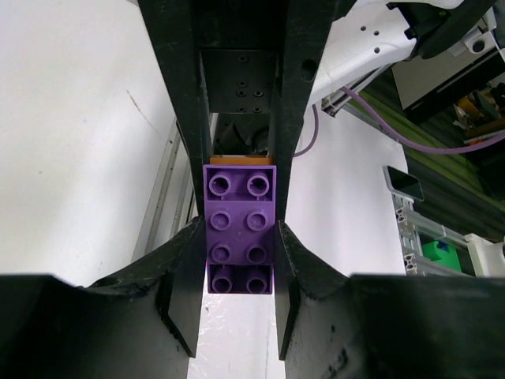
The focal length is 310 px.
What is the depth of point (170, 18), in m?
0.12
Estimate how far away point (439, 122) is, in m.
3.69
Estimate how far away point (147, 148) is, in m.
0.48
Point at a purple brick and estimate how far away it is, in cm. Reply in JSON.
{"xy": [239, 191], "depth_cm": 14.6}
